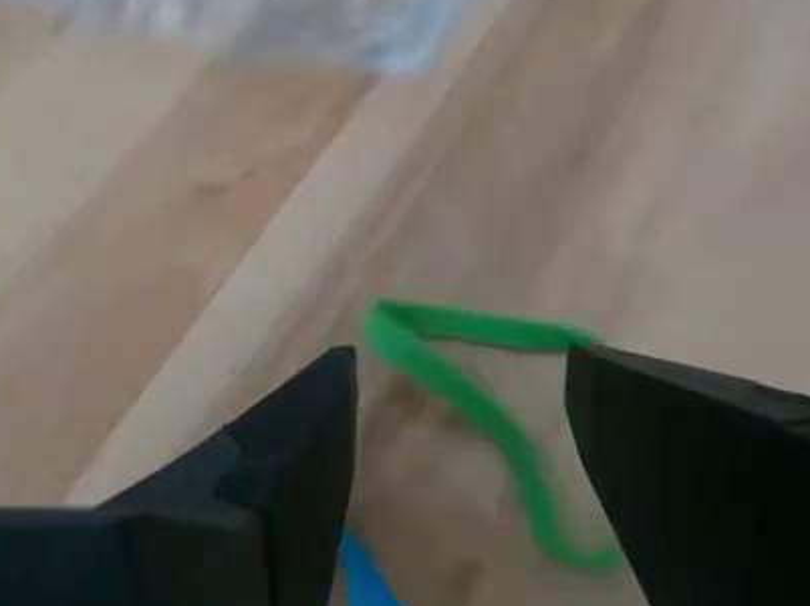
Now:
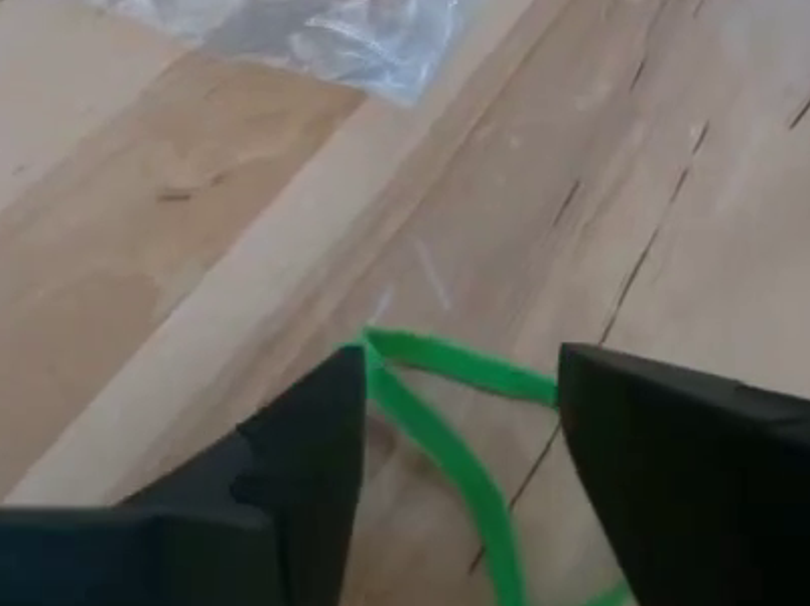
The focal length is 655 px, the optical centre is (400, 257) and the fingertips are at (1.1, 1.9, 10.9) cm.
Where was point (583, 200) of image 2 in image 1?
[598, 145]
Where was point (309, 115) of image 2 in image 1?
[327, 102]
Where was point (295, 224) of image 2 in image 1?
[322, 202]
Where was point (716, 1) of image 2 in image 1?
out of view
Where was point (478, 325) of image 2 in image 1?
[502, 279]
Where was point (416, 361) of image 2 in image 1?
[436, 331]
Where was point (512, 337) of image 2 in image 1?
[535, 288]
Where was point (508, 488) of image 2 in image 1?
[543, 432]
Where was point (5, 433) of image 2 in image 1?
[81, 413]
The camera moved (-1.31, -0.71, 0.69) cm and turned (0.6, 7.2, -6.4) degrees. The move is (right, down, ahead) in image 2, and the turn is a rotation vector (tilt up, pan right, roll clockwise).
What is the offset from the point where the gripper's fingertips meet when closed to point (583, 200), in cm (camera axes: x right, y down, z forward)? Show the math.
Match in image 1: (598, 145)
Lens distortion: small
Without the rotation = (598, 145) rotated by (-0.6, -7.2, 6.4) degrees = (521, 173)
Disparity in x = 521 − 583 = -62 px
Pixels from centre = 521 − 400 = 121 px
Depth = (focal length × move right − pixels from centre × move ahead) ÷ disparity = (655 × (-1.31) − 121 × 0.69) ÷ (-62) = (-858.05 − 83.49) ÷ (-62) = -941.54 ÷ (-62) = 15.2 cm
Right of the camera = (x − centre x) × depth ÷ focal length = (583 − 400) × 15.2 ÷ 655 = 4.2 cm
Down from the camera = (y − centre y) × depth ÷ focal length = (200 − 257) × 15.2 ÷ 655 = -1.3 cm
From the fingertips = (right, down, depth) − fingertips = (4.2, -1.3, 15.2) − (1.1, 1.9, 10.9) = (3.1, -3.2, 4.3) cm
Is that point where the fingertips would close? no
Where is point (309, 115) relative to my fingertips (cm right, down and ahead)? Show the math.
Match in image 1: (327, 102)
Lens distortion: small
Without the rotation = (327, 102) rotated by (-0.6, -7.2, 6.4) degrees = (260, 94)
Disparity in x = 260 − 309 = -49 px
Pixels from centre = 260 − 400 = -140 px
Depth = (focal length × move right − pixels from centre × move ahead) ÷ disparity = (655 × (-1.31) − (-140) × 0.69) ÷ (-49) = (-858.05 − (-96.6)) ÷ (-49) = -761.45 ÷ (-49) = 15.5 cm
Right of the camera = (x − centre x) × depth ÷ focal length = (309 − 400) × 15.5 ÷ 655 = -2.2 cm
Down from the camera = (y − centre y) × depth ÷ focal length = (115 − 257) × 15.5 ÷ 655 = -3.4 cm
From the fingertips = (right, down, depth) − fingertips = (-2.2, -3.4, 15.5) − (1.1, 1.9, 10.9) = (-3.3, -5.3, 4.6) cm
Is that point where the fingertips would close? no
